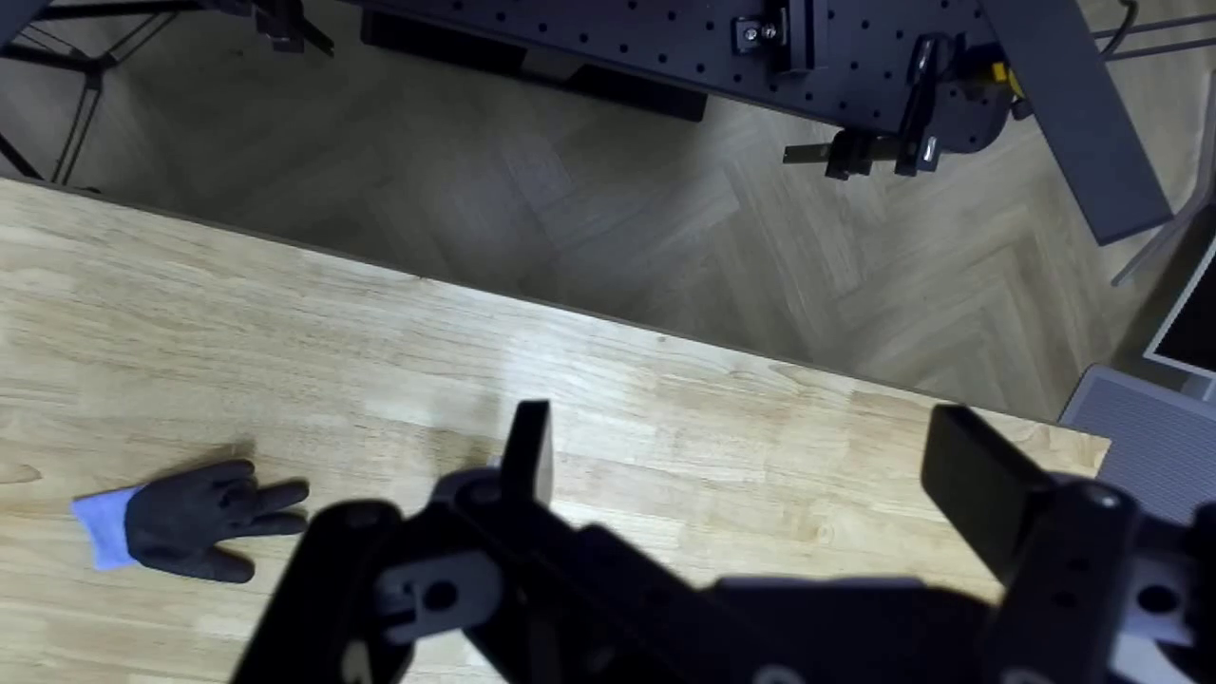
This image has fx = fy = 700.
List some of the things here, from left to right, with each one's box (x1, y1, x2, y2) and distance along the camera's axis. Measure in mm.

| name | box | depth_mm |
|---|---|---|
| black metal stand | [0, 0, 206, 184] | 1085 |
| black and blue glove | [72, 459, 309, 582] | 621 |
| gray mesh chair | [1060, 366, 1216, 523] | 1422 |

